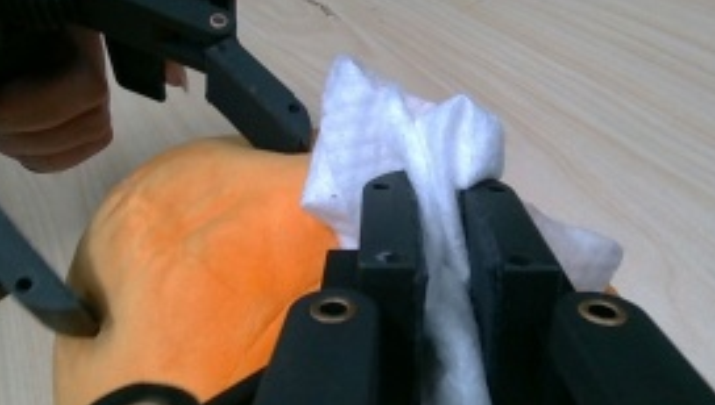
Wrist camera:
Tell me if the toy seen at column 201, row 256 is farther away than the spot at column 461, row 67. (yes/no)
no
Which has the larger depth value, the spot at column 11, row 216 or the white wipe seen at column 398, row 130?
the spot at column 11, row 216
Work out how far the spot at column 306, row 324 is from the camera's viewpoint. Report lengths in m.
roughly 0.066 m
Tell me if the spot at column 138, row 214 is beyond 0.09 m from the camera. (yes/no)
yes
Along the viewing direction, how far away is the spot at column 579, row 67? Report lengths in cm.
roughly 28.2 cm
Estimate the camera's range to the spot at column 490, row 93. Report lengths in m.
roughly 0.284 m
